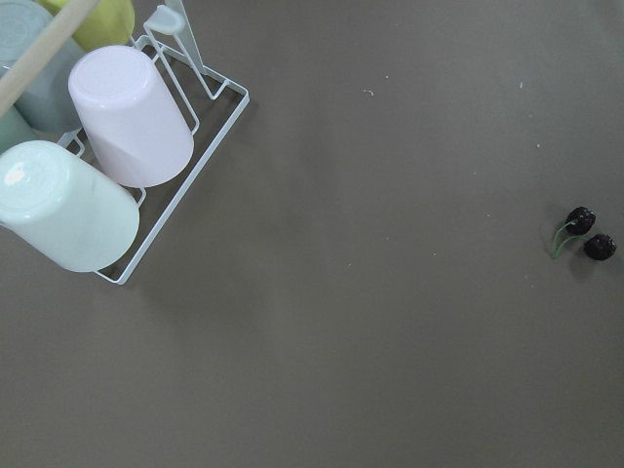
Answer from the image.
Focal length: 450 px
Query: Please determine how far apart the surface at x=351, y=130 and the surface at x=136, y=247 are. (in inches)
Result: 9.7
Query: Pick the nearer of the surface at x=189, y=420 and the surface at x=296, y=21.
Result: surface at x=189, y=420
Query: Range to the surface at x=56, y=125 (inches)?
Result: 13.7
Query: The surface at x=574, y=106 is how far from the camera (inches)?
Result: 19.4
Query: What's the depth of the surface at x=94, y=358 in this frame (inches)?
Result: 16.1
